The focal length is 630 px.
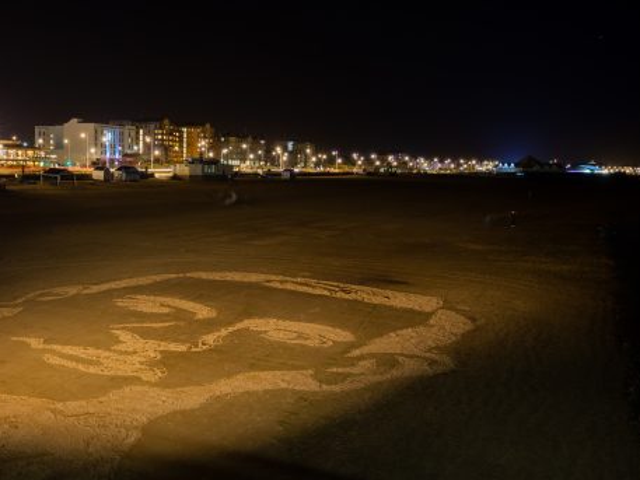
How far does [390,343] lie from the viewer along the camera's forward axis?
30.2 ft

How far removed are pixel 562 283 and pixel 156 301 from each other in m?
9.23

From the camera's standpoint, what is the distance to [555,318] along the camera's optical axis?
11.5 meters

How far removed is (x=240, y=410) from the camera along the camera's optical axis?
20.6ft

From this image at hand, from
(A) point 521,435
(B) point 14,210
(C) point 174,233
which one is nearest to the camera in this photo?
(A) point 521,435

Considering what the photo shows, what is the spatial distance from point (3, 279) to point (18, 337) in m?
4.69

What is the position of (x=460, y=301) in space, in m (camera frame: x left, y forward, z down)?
(-2.59, 12.47, 1.15)

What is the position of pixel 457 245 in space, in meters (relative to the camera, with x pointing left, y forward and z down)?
(-4.39, 21.47, 0.16)

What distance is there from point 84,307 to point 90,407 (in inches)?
181

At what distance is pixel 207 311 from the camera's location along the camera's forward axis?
1045cm

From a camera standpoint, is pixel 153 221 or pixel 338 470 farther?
pixel 153 221

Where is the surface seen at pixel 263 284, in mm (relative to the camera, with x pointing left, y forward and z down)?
(1164, 13000, 918)

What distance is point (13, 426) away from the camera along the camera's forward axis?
549 centimetres

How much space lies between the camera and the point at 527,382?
784 centimetres

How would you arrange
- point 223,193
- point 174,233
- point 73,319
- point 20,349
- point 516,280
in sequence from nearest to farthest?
point 20,349 → point 73,319 → point 516,280 → point 174,233 → point 223,193

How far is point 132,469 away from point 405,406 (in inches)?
118

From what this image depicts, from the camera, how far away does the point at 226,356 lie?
806cm

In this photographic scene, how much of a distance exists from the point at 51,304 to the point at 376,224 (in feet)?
62.2

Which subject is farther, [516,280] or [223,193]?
[223,193]

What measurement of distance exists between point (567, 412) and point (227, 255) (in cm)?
1114

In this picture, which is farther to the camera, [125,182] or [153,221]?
[125,182]

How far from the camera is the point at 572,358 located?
29.7 ft

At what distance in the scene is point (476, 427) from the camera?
20.8 feet
